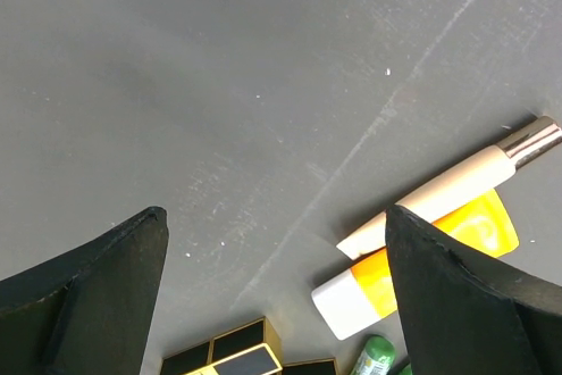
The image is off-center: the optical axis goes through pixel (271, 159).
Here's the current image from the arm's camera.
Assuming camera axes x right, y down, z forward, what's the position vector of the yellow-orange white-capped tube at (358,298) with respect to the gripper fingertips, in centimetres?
(4.7, 5.8, 9.8)
